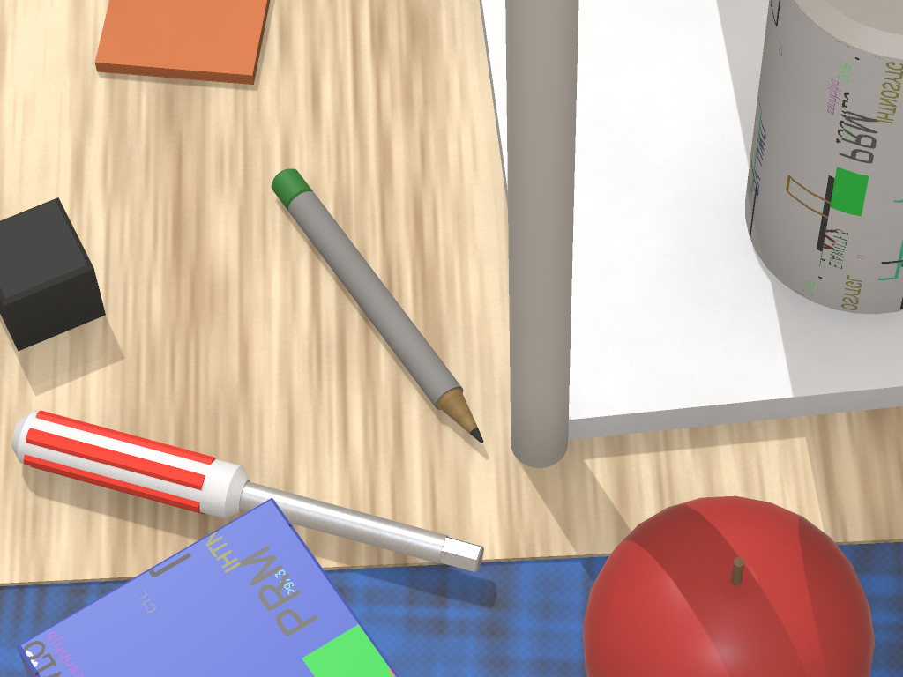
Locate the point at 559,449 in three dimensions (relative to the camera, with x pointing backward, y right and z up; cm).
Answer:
(-73.0, 2.9, -3.0)

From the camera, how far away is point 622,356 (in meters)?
0.739

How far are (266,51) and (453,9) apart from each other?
0.190ft

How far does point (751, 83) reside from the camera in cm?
78.6

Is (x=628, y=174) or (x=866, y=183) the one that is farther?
(x=628, y=174)

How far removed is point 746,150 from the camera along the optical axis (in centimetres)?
77.4

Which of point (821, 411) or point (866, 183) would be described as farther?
point (821, 411)

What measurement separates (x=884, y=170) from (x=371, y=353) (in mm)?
157

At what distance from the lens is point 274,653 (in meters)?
0.576

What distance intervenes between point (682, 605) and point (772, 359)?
0.115 metres

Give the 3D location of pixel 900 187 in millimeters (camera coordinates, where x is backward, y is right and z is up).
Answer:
(-688, 114, 38)

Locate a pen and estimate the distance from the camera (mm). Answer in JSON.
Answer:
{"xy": [374, 299], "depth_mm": 754}

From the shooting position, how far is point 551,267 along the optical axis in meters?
0.650

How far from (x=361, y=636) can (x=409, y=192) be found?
0.759 feet

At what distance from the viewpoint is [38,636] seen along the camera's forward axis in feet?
1.901

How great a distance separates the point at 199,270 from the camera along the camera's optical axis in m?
0.771

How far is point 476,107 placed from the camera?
798 mm

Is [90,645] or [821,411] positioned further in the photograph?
[821,411]
